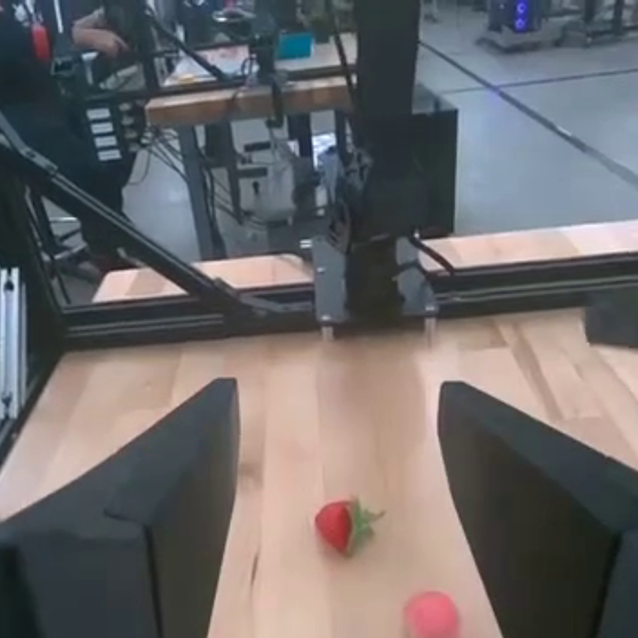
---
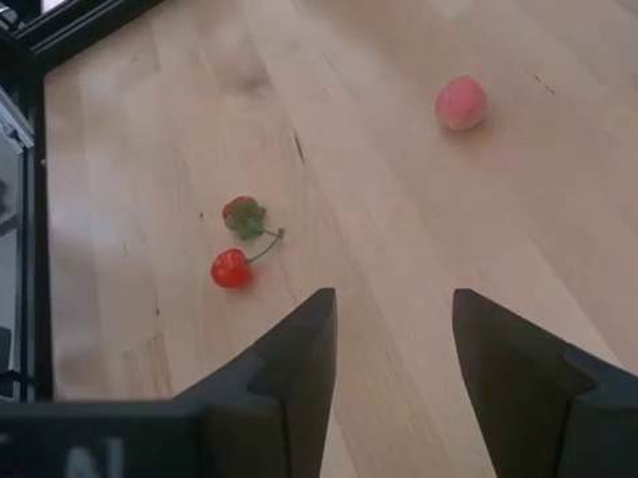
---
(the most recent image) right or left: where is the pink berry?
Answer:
right
